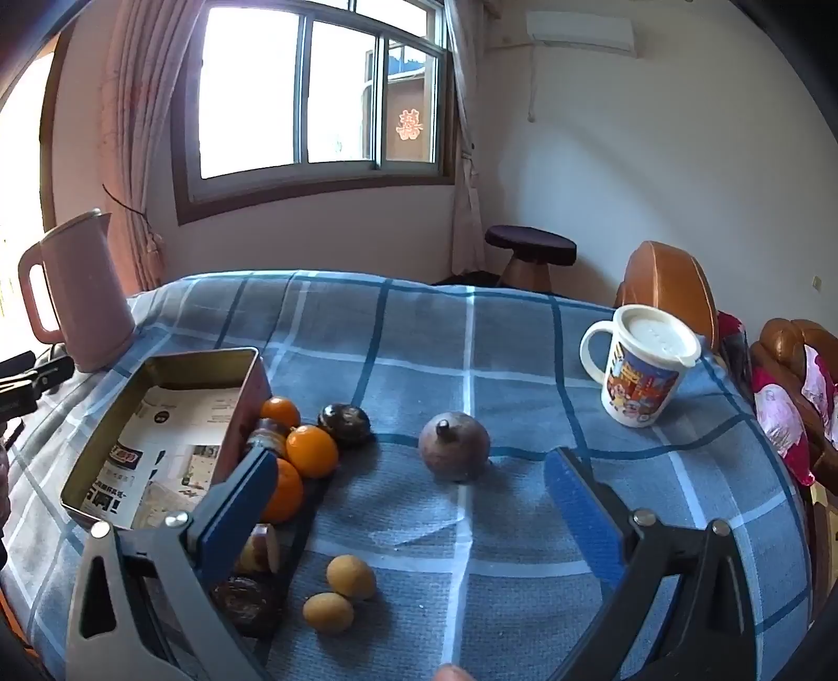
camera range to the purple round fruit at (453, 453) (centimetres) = 20.4
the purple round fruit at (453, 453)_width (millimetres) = 53
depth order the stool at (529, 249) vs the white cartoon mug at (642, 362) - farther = stool
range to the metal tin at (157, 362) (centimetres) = 27.6
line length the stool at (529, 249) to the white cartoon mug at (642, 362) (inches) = 69.3
